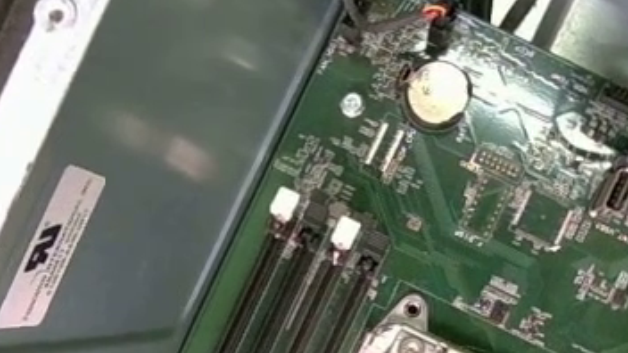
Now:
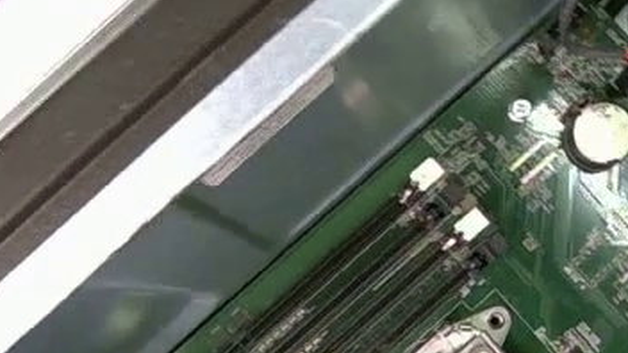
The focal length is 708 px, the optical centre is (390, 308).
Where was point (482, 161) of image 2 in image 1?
[337, 166]
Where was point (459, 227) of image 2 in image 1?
[336, 239]
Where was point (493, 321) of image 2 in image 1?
[410, 311]
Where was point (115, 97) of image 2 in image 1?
out of view
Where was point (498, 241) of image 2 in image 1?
[376, 237]
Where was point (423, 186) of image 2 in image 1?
[286, 215]
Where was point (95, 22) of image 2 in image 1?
out of view
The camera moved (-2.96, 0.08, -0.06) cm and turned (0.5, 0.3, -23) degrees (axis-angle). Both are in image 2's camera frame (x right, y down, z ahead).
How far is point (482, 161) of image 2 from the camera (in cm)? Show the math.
In image 1: (337, 166)
Lens distortion: small
Without the rotation = (337, 166) rotated by (-0.5, -0.3, 23) degrees = (392, 162)
Disparity in x = 392 - 482 = -90 px
Pixels from centre = 392 - 390 = 2 px
Depth = (focal length · move right - pixels from centre · move ahead) / disparity = (708 · (-2.96) - 2 · (-0.06)) / (-90) = (-2095.68 - (-0.12)) / (-90) = -2095.56 / (-90) = 23.3 cm
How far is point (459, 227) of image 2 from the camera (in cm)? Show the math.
In image 1: (336, 239)
Lens distortion: small
Without the rotation = (336, 239) rotated by (-0.5, -0.3, 23) degrees = (362, 229)
Disparity in x = 362 - 459 = -97 px
Pixels from centre = 362 - 390 = -28 px
Depth = (focal length · move right - pixels from centre · move ahead) / disparity = (708 · (-2.96) - (-28) · (-0.06)) / (-97) = (-2095.68 - 1.68) / (-97) = -2097.36 / (-97) = 21.6 cm
